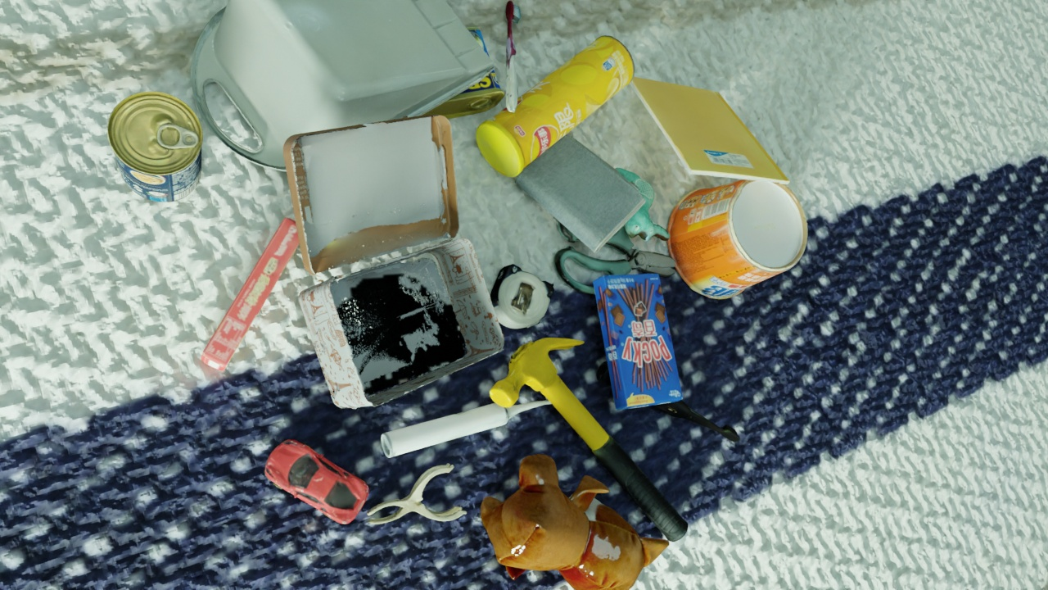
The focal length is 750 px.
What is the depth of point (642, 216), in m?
0.93
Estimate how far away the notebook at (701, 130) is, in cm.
94.2
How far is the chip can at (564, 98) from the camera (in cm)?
90.0
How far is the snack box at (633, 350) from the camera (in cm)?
89.0
